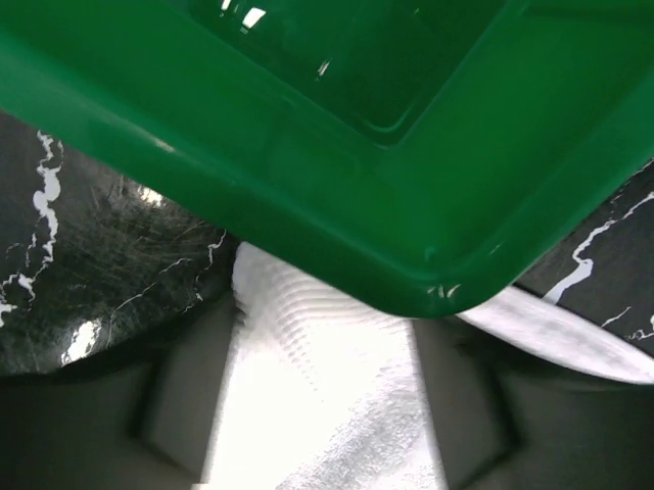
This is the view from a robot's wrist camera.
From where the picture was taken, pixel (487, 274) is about 72 millimeters away.
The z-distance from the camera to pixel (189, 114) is 69 millimeters.
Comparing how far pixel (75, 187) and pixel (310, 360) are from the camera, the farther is pixel (310, 360).
